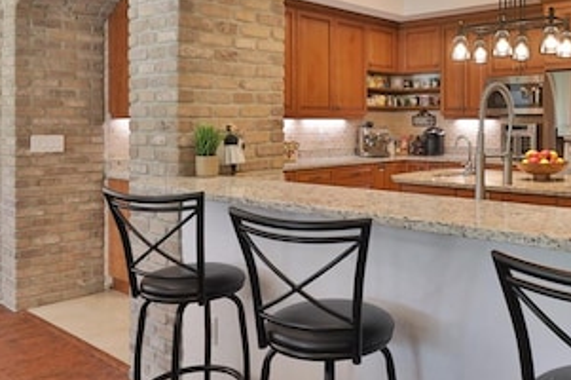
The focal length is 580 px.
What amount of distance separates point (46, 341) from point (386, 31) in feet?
15.3

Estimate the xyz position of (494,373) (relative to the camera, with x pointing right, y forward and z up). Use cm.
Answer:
(65, 177, -56)

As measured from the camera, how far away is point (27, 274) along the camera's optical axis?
15.4 feet

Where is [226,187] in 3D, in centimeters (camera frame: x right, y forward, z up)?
(-25, 273, 2)

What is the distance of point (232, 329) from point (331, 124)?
13.7 ft

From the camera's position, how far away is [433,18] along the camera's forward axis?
6347mm

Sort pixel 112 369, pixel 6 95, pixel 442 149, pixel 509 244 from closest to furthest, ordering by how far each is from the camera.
pixel 509 244
pixel 112 369
pixel 6 95
pixel 442 149

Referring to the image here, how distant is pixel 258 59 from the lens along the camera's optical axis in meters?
3.31

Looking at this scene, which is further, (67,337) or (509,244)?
(67,337)

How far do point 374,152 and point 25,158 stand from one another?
11.5 feet

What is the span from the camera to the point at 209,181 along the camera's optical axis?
2.93 meters

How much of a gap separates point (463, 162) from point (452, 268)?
4.65 meters

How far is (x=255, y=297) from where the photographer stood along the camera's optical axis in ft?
6.26

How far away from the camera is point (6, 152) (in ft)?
15.2

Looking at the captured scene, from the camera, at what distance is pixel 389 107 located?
689 centimetres

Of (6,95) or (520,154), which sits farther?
(520,154)

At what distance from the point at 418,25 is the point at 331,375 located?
5616mm

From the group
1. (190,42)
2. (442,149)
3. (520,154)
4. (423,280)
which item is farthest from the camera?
(442,149)

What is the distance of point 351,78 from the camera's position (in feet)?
20.8

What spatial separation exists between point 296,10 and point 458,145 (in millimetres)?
2470

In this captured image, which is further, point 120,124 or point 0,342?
point 120,124

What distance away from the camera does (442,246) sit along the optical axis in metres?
1.88

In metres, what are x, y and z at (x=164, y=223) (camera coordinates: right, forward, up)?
(-0.58, 3.09, -0.15)
